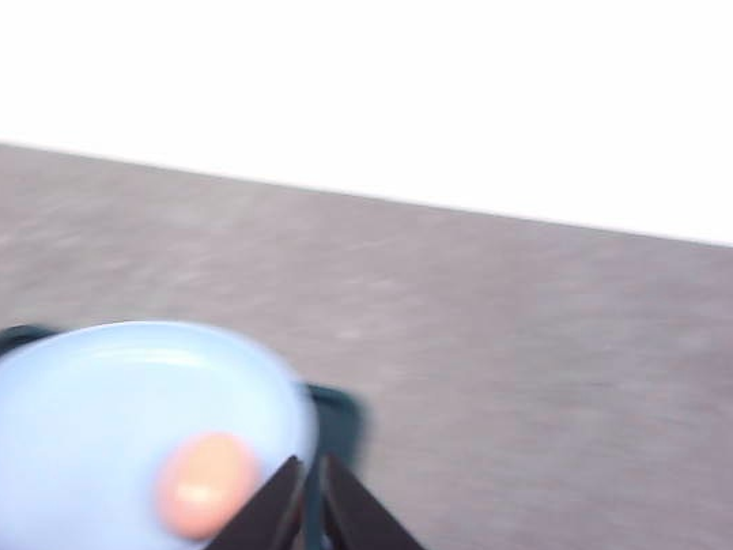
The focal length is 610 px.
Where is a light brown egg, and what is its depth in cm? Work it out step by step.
Location: (211, 475)
Edges: (165, 523), (244, 444)
Apparent span = √((244 − 165)² + (523 − 444)²) = 112 px
Physical span ≈ 5.4 cm
Depth = focal length × physical span / apparent span = 610 × 5.4 / 112 = 29.4 cm
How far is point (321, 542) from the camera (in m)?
0.107
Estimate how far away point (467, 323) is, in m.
0.507
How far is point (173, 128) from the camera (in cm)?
70.1
